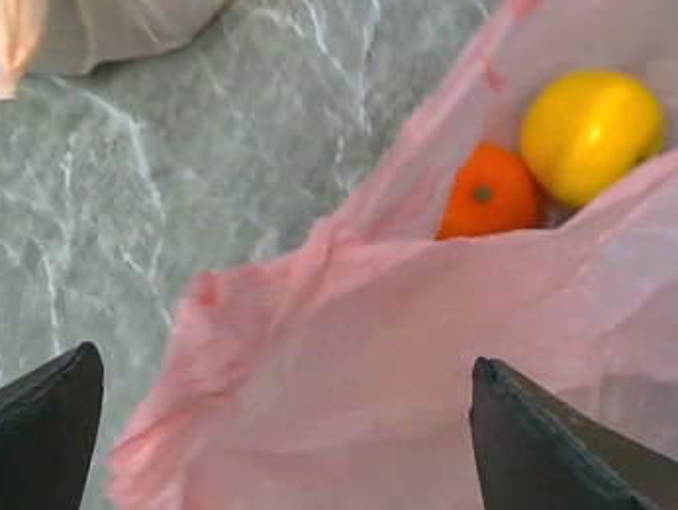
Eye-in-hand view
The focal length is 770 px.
[request] How close are the fingertips to the bag located at (x=298, y=442), distance-wise in m? Roughly is fine. Format: JSON
[reply] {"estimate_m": 0.08}
[request] Looking at this frame, should the TCP go left to align with the orange fruit located at (x=494, y=199)? Format: JSON
[reply] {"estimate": false}
[request] Tell me the distance between the camera and the orange fruit located at (x=494, y=199). Give it in m. Roughly is fine. Format: JSON
[reply] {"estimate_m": 0.43}
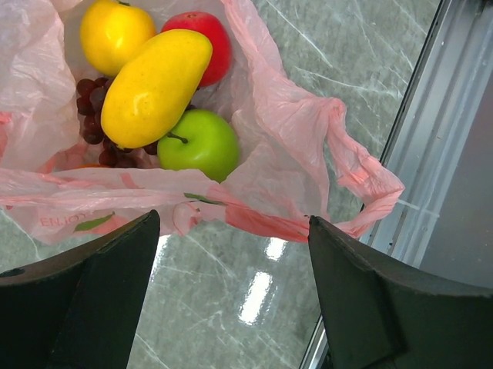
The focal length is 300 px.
[request] How close are the fingertips to the green apple, distance-wise in m? Roughly is fine. Format: JSON
[reply] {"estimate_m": 0.14}
[request] Looking at this frame, should the TCP go left to align with the plastic bag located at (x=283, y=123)? Format: JSON
[reply] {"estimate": false}
[request] Tell me the distance between the camera and the plastic bag. Give it in m. Roughly is fine. Format: JSON
[reply] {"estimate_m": 0.23}
